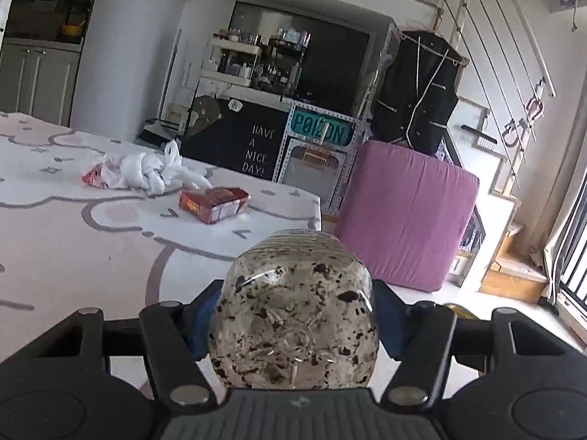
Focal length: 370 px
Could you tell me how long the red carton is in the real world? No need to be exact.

~0.09 m

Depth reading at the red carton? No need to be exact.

~0.46 m

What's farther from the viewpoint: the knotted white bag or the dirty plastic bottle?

the knotted white bag

